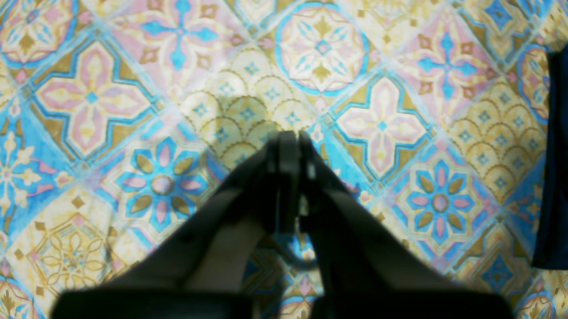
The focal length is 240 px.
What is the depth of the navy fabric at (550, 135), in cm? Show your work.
True size ≈ 22.1 cm
Edge pixels: (550, 58), (550, 269)
Size in pixels = 269 − 58 = 211 px
Distance = focal length × true size ÷ size in pixels = 240 × 22.1 ÷ 211 = 25.1 cm
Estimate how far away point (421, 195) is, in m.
0.224
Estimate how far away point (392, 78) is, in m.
0.225
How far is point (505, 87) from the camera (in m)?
0.242
